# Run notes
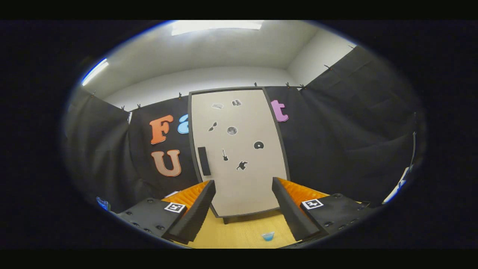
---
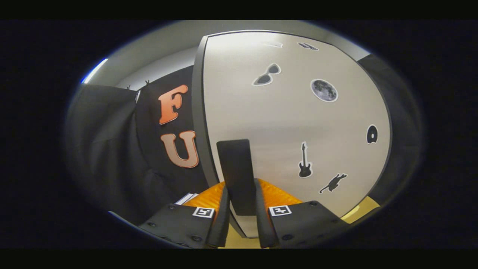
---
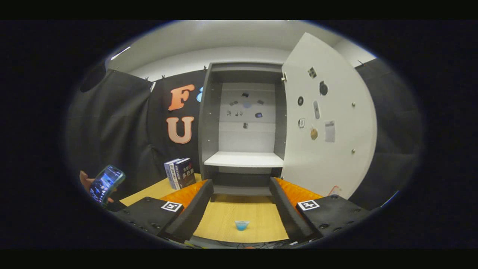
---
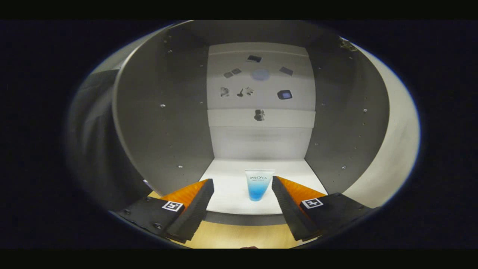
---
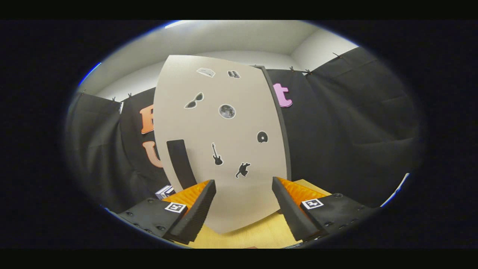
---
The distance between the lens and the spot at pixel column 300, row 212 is 7 cm.
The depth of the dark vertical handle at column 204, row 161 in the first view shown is 55 cm.
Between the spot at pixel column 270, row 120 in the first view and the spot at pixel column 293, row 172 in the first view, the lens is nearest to the spot at pixel column 270, row 120 in the first view.
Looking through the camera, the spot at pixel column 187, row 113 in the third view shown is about 98 cm away.
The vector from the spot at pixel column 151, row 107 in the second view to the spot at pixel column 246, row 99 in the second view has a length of 111 cm.
